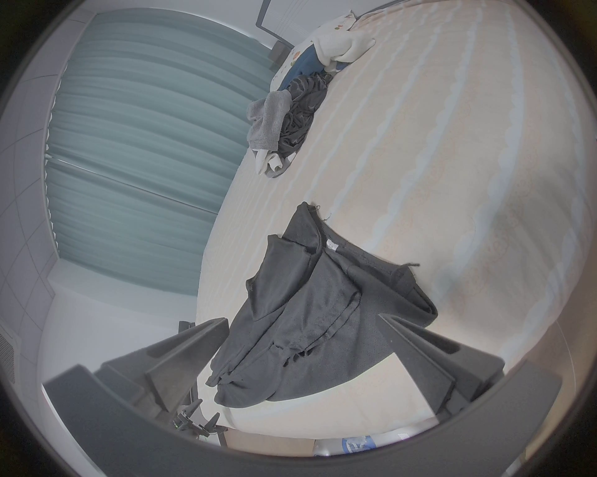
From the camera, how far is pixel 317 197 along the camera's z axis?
0.826 feet

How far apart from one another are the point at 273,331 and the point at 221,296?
416 millimetres

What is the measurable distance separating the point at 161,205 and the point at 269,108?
1739 millimetres

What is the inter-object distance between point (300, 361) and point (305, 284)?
100 millimetres

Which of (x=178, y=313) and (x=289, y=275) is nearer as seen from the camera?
(x=289, y=275)

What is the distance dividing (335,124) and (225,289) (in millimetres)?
587

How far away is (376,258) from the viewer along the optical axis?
145 millimetres

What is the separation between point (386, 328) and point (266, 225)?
13.25 inches

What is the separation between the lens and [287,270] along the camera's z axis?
244 millimetres

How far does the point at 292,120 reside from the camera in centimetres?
33.2

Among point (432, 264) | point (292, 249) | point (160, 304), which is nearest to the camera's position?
point (432, 264)

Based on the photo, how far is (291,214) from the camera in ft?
0.985

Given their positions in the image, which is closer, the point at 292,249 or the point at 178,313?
the point at 292,249

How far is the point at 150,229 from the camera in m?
1.449

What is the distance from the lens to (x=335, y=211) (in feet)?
0.692

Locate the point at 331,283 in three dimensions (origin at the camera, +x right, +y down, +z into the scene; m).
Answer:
(0.035, 0.048, 0.167)

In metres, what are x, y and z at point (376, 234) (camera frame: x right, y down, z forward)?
(0.079, -0.004, 0.154)

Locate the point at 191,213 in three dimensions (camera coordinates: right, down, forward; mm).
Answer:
(-1166, -277, 1551)

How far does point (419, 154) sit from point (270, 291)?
0.947ft

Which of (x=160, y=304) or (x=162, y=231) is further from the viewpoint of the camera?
(x=160, y=304)

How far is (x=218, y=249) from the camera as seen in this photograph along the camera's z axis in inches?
33.10

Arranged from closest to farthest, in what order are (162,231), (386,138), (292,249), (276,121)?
1. (386,138)
2. (292,249)
3. (276,121)
4. (162,231)

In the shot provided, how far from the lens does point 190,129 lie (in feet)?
3.529
